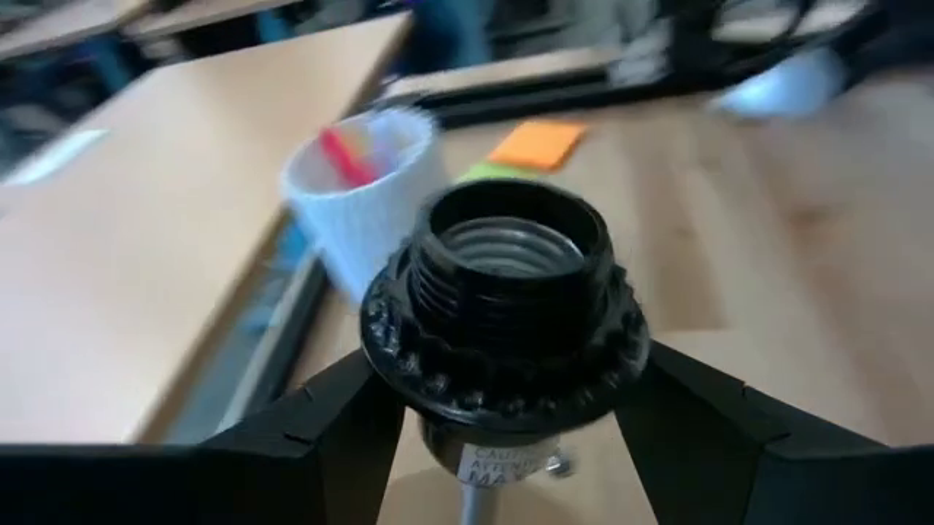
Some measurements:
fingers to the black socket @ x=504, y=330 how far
4.3 centimeters

